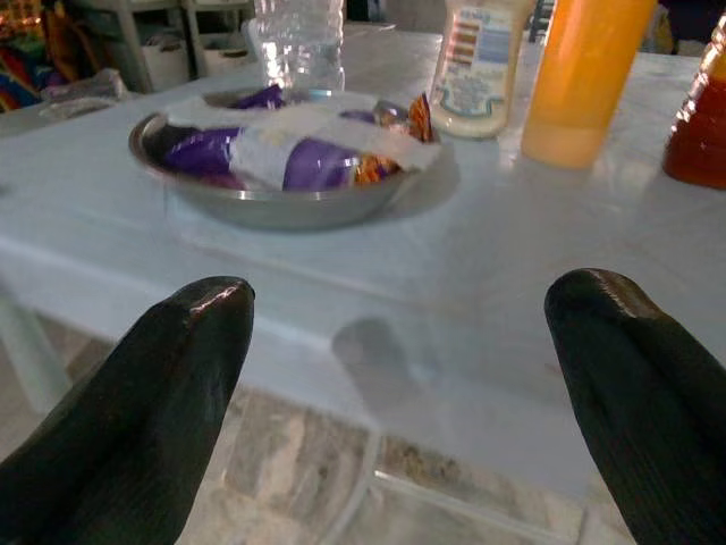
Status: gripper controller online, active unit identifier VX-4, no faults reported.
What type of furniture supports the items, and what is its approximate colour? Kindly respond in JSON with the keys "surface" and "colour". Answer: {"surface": "table", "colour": "pale grey-white"}
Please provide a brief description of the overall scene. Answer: Two dark gripper fingers extend into the foreground in front of a pale table. On the table are a shallow metal dish holding purple and white packets, along with several bottles and containers. A tiled floor is visible below, and the background is cluttered and blurred.
As seen in the photo, which lies farther from the camera: point (507, 98) or point (377, 527)? Answer: Point (377, 527).
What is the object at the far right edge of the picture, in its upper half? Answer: A bottle of dark red contents
Range to the bowl at (273, 160) in metres? Roughly is fine. Answer: About 0.22 metres.
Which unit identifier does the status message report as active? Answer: The active unit identifier is VX-4.
Pick the nearer of point (479, 522) and point (393, 396). Answer: Point (393, 396).
